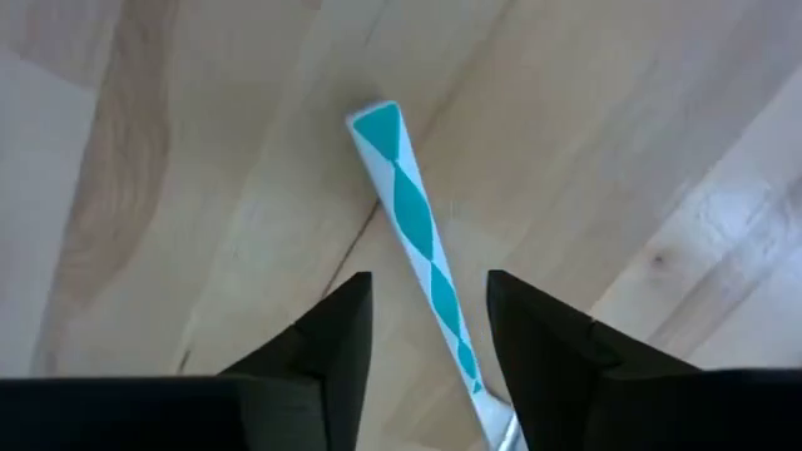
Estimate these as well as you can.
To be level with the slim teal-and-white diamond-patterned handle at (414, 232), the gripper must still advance 2.2 cm.
